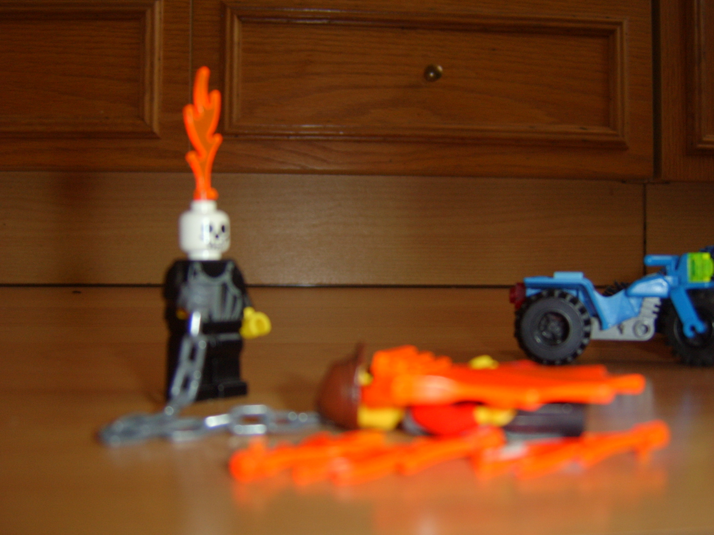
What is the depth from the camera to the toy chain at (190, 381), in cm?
10.8
